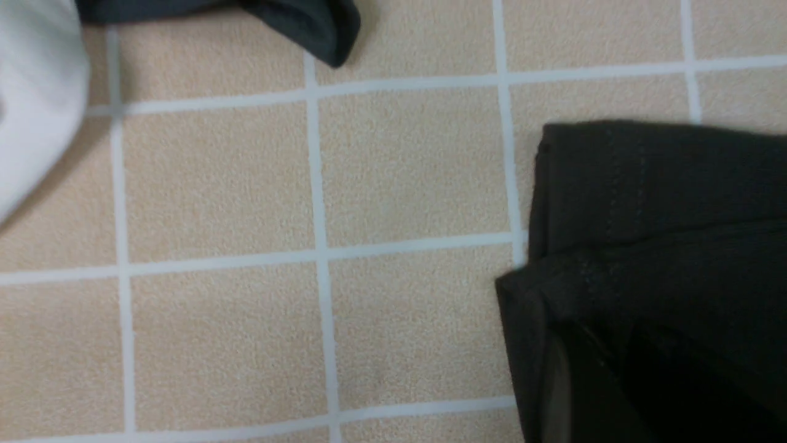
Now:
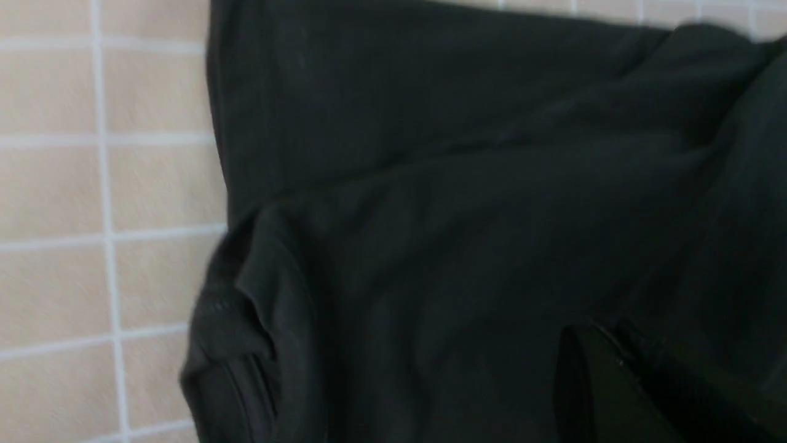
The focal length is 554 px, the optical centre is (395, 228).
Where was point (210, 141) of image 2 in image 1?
[505, 394]
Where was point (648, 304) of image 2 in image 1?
out of view
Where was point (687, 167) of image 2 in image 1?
out of view
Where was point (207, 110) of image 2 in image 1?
[500, 339]
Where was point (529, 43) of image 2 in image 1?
out of view
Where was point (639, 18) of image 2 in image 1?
out of view
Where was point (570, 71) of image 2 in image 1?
out of view
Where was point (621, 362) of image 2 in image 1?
on the gripper
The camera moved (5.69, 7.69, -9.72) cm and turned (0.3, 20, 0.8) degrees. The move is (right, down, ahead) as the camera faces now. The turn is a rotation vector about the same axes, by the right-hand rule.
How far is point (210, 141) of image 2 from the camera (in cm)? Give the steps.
Same point in image 1: (505, 394)
Lens distortion: small
Without the rotation = (505, 394) rotated by (-0.3, -20, -0.8) degrees = (312, 396)
Shift in y = 396 − 141 = 255 px
Pixels from centre = 396 − 228 = 168 px
Depth = (focal length × move down − pixels from centre × move ahead) / shift = (554 × 7.69 − 168 × (-9.72)) / 255 = (4260.26 − (-1632.96)) / 255 = 5893.22 / 255 = 23.1 cm
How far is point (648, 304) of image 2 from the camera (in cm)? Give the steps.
Same point in image 1: out of view, so can't triangulate
Depth by eye ≈ 31.2 cm
